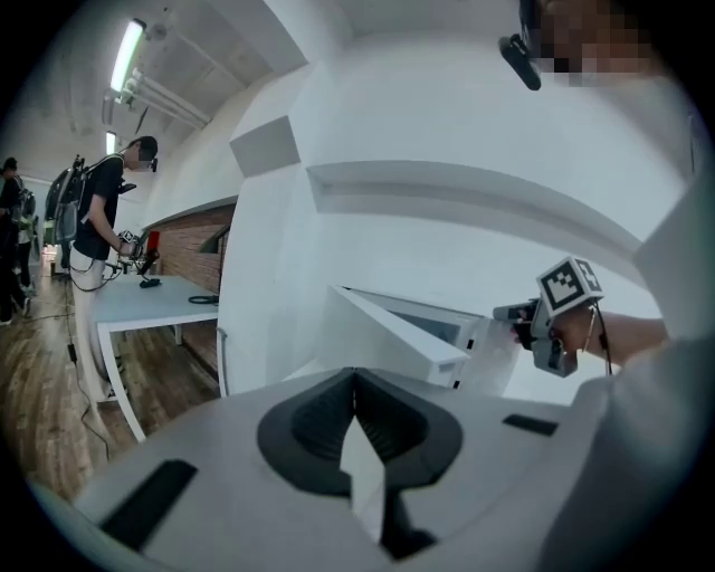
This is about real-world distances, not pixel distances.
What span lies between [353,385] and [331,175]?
2.662ft

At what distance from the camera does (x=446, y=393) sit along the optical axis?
0.068 m

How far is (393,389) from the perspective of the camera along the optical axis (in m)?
0.077

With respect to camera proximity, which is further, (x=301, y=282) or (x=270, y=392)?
(x=301, y=282)

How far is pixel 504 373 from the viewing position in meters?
0.259

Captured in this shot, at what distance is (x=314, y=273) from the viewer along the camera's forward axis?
77.3 centimetres

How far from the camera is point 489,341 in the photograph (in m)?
0.276

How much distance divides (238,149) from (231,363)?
107.9cm

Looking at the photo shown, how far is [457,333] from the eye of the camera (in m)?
0.334

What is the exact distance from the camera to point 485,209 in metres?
0.552

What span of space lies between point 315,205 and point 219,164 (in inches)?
41.34

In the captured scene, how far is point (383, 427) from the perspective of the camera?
75 millimetres

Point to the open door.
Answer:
(392, 332)

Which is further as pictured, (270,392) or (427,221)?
(427,221)

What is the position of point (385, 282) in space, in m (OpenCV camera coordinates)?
(0.120, -0.016, 0.672)

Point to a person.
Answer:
(101, 223)

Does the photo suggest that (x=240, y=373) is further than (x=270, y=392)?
Yes

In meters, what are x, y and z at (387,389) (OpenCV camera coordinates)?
(0.016, 0.053, 0.077)

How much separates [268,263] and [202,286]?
1064mm
